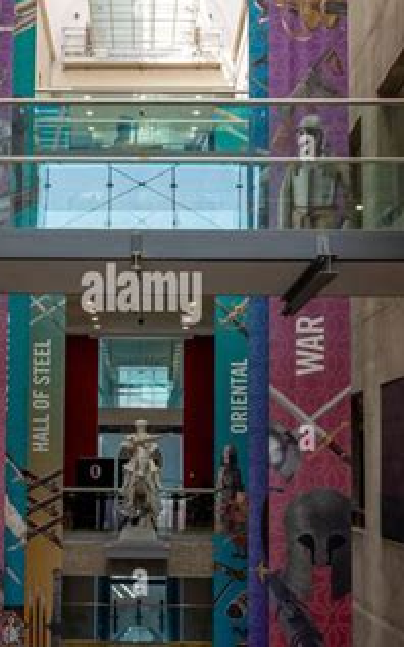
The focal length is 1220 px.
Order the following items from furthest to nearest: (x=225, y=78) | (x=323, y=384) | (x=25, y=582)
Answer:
1. (x=225, y=78)
2. (x=25, y=582)
3. (x=323, y=384)

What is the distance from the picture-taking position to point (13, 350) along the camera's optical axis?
19.9m

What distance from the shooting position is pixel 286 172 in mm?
10230

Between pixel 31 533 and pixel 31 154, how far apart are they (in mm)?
12018

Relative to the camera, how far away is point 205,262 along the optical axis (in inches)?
396

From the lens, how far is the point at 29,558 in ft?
69.5

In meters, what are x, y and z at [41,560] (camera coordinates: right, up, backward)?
(-2.82, -4.17, -21.30)

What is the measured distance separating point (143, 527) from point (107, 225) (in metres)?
14.1

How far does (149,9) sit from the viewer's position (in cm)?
3840

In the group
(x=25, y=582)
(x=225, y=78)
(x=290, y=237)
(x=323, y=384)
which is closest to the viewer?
(x=290, y=237)

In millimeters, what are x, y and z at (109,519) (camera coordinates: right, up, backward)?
(-1879, -3961, -24524)

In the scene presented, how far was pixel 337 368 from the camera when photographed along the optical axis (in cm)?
1267

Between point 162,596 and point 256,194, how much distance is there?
1243 centimetres

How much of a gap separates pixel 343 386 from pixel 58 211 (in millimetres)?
3853

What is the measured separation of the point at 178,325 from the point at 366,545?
16702 millimetres

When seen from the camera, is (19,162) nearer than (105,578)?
Yes

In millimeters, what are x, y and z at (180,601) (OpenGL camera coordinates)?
(-402, -5167, -22620)

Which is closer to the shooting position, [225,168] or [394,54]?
[225,168]

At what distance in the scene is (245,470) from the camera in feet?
68.7

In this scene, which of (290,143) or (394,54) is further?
(394,54)

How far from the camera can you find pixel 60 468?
2173 cm

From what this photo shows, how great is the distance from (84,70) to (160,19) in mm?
2924

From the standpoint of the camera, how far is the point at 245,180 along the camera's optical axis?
10.3m
